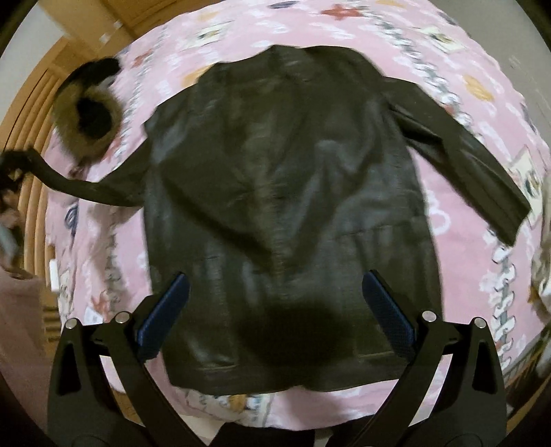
> Distance of the dark leather jacket near (286, 206) from the lens? (Unit: millimetres)
356 millimeters.
> How far back from the lens is point (326, 270)? (Unit: millimetres)
321 millimeters.
> In three-dimensional space, how far apart are the dark leather jacket near (286, 206) and point (326, 270)? (Unit: millimetres)
125 millimeters.
> Work out which of point (419, 243) and point (269, 96) is closer to the camera.
Point (419, 243).
> Depth reading at point (234, 158)? (Unit: millimetres)
400 millimeters.
> Please tell me whether point (311, 355) or point (217, 51) is farther from the camera.
Point (217, 51).
> Let me know the depth of point (253, 379). (Unit: millimetres)
298 millimeters.
